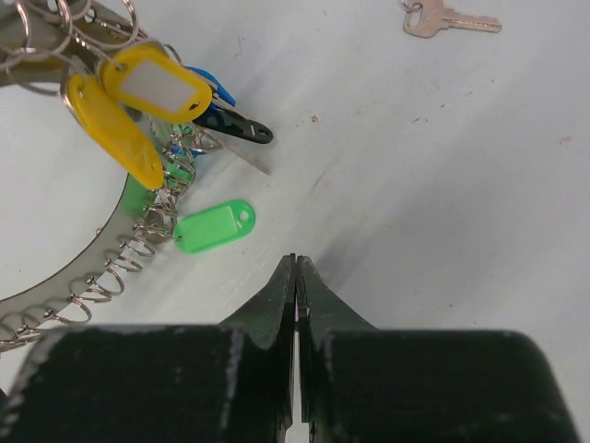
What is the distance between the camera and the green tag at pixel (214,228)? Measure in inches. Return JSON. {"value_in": 8.1}
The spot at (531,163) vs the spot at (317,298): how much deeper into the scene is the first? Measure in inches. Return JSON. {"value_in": 3.5}
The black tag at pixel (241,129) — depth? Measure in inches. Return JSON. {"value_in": 7.6}
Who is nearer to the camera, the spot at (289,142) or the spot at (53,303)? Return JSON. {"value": "spot at (53,303)"}
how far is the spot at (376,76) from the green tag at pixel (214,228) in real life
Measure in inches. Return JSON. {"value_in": 5.0}
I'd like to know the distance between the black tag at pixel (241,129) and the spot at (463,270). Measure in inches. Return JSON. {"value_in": 5.4}
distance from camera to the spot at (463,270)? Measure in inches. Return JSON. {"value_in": 7.3}
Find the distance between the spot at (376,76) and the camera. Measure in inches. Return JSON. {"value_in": 8.2}
